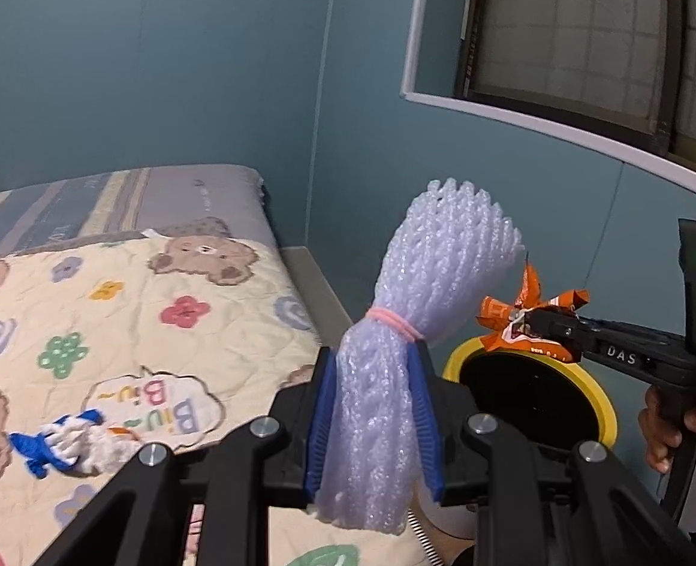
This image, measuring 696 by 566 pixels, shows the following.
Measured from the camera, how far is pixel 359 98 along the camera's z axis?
1185 mm

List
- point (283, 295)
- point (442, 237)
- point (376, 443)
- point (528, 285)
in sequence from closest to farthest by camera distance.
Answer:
point (376, 443), point (442, 237), point (528, 285), point (283, 295)

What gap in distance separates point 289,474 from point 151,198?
1289 mm

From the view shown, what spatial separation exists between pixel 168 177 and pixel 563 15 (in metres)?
1.451

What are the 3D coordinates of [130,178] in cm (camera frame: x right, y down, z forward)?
(-92.0, -42.4, 131.0)

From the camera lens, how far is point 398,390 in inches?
3.80

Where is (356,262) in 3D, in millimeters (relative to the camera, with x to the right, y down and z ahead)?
(33, -73, 1343)

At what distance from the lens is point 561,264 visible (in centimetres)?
52.9

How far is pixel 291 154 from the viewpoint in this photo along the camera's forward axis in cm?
170.4

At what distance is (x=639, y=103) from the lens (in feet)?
1.535

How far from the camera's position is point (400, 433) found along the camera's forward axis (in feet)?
0.289

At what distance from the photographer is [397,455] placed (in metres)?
0.085

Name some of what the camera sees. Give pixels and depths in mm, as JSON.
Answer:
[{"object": "bed", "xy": [71, 313], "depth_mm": 513}]

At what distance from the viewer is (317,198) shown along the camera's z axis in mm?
1733

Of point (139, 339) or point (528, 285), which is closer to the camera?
point (528, 285)

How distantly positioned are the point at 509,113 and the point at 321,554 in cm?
72.7

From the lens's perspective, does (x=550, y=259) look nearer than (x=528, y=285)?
No

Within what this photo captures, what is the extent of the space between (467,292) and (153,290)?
24.02 inches
